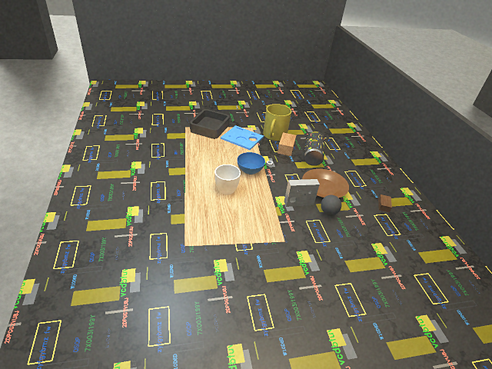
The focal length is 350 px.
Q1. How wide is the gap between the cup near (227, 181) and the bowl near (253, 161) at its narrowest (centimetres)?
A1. 4.3 centimetres

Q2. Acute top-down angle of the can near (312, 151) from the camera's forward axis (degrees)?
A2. 7 degrees

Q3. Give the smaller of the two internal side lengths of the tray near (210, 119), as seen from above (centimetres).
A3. 9.5 centimetres

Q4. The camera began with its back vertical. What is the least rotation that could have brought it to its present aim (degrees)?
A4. 39 degrees

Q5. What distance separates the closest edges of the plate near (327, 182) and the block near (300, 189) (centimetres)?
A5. 0.7 centimetres

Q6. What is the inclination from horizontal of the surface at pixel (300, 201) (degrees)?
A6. 90 degrees

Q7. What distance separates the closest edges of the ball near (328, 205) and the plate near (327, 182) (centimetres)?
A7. 1.2 centimetres

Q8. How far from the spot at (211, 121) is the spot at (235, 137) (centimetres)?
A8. 14.4 centimetres

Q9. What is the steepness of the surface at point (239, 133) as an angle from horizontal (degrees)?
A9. 1 degree

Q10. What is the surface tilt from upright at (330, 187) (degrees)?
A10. 90 degrees

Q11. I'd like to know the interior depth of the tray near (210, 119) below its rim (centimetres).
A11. 2.8 centimetres

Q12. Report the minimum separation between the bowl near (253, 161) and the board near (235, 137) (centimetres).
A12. 7.6 centimetres

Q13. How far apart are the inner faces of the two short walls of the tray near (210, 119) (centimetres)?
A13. 11.3 centimetres

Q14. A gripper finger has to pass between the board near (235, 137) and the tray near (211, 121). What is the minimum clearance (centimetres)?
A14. 1.1 centimetres

